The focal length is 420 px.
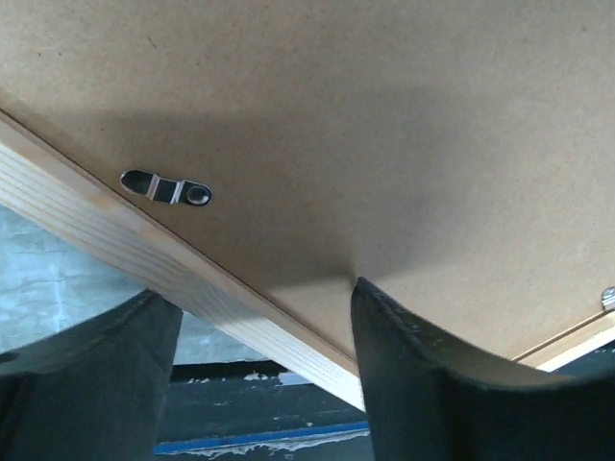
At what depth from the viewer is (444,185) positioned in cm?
13.6

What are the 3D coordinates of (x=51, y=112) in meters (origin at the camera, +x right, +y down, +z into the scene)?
(-0.059, -0.027, 0.091)

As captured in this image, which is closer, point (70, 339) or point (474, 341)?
point (70, 339)

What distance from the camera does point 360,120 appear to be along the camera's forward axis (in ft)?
0.370

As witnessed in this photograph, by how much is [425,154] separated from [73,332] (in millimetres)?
104

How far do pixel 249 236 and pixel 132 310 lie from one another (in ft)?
0.135

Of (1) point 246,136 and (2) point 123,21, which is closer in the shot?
(2) point 123,21

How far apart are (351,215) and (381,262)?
0.027 metres

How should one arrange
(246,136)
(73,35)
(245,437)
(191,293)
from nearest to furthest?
(73,35)
(246,136)
(191,293)
(245,437)

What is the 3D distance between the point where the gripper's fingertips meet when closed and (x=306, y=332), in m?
0.030

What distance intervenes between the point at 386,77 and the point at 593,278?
15.3 centimetres

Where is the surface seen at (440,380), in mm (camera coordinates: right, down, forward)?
(20, 23, 65)

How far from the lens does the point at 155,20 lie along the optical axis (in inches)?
3.36

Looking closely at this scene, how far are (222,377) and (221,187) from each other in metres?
0.114

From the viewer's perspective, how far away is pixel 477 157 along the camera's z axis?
13.2 cm

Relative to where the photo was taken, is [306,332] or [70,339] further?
[306,332]

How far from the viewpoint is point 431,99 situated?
0.375 ft

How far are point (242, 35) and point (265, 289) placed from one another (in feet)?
0.272

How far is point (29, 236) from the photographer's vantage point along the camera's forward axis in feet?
0.394

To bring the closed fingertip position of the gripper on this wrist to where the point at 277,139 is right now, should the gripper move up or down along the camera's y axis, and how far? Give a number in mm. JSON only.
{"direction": "up", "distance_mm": 42}

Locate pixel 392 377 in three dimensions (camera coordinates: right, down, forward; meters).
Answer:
(0.018, 0.032, 0.091)

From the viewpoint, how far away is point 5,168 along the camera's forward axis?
90mm

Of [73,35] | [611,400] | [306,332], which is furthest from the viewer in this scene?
[306,332]

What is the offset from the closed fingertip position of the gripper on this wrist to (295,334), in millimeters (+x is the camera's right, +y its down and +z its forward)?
(11, 21, 7)

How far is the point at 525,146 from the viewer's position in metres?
0.135

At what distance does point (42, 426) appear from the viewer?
2.35 inches

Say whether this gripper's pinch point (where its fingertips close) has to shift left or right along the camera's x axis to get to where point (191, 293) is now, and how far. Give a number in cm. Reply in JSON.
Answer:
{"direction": "left", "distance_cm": 2.1}
